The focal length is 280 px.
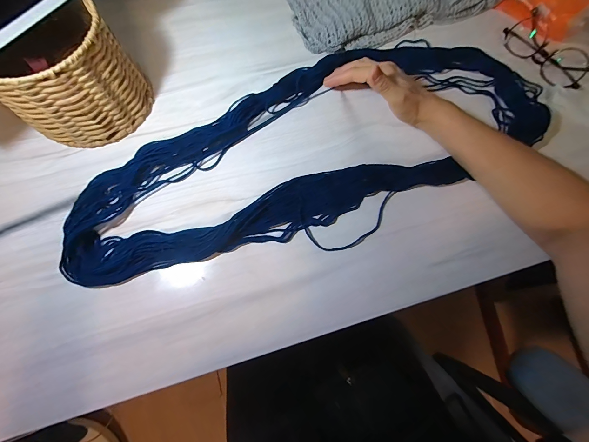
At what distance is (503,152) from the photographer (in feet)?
1.022

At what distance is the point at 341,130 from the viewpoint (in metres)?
0.378

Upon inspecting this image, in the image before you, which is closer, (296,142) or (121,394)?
(121,394)

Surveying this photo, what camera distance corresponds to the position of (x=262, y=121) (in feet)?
1.225

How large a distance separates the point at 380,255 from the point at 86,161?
1.249 ft

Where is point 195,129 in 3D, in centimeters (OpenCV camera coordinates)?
(-12.7, -11.7, 35.6)

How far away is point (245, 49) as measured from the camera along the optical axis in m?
0.413

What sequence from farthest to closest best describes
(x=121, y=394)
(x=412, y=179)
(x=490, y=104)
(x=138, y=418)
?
(x=138, y=418) → (x=490, y=104) → (x=412, y=179) → (x=121, y=394)

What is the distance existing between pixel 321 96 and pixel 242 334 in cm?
32.4

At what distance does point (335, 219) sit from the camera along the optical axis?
0.341 metres

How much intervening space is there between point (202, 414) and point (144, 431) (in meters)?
0.183

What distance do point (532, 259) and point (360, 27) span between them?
0.382 m

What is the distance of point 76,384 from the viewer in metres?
0.278

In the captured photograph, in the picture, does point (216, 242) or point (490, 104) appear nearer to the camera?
point (216, 242)

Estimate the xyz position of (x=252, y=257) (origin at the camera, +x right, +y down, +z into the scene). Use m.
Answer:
(-0.049, 0.043, 0.324)

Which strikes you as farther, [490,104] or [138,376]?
[490,104]

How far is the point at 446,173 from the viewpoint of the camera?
1.160ft

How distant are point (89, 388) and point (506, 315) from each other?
1250 mm

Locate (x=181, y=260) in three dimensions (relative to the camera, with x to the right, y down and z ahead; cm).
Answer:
(-12.8, 4.5, 31.5)

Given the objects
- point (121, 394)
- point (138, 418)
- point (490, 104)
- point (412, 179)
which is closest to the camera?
point (121, 394)

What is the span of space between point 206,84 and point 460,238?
0.395m

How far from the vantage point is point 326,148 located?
14.48 inches

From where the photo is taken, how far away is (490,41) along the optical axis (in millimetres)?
445
